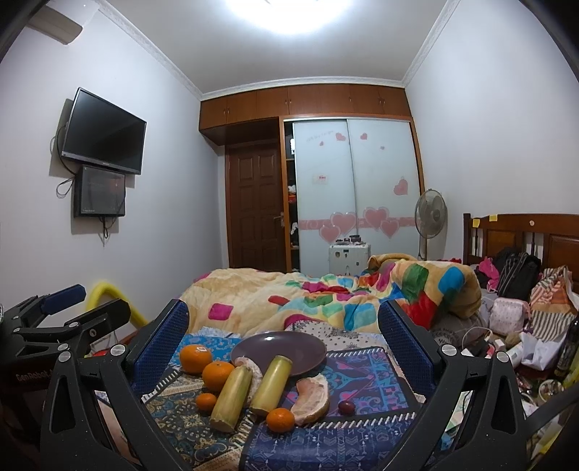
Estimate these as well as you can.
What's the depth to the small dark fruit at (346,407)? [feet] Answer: roughly 0.8 feet
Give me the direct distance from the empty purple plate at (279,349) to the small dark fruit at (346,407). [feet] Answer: roughly 0.8 feet
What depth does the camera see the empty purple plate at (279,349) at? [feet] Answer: roughly 1.5 feet
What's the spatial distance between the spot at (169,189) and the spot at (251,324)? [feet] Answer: roughly 5.5 feet
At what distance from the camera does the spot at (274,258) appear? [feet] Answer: roughly 9.7 feet
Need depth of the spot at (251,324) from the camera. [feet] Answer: roughly 2.4 feet
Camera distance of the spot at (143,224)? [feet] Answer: roughly 5.0 feet
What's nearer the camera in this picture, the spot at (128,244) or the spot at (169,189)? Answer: the spot at (128,244)
